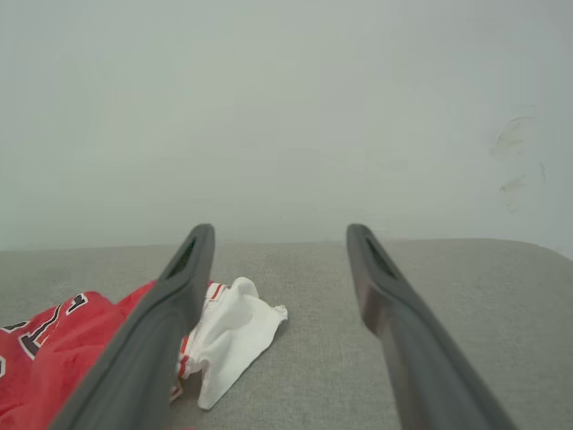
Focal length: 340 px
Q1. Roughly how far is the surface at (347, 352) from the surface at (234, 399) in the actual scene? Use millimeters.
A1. 103 mm

